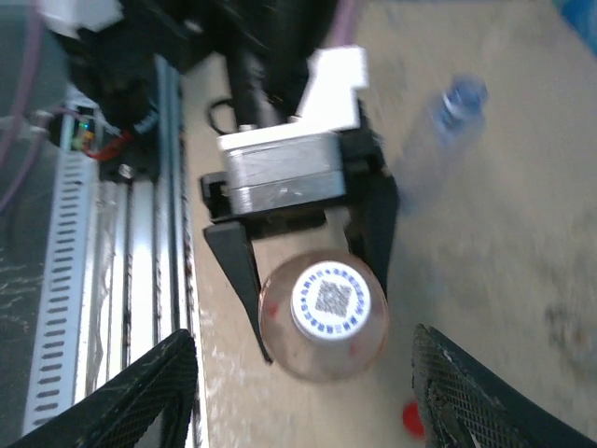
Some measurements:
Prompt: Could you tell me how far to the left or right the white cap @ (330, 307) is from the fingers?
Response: 1.0 centimeters right.

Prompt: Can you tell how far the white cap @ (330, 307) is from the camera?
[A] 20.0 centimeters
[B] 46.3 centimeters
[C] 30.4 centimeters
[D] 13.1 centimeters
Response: D

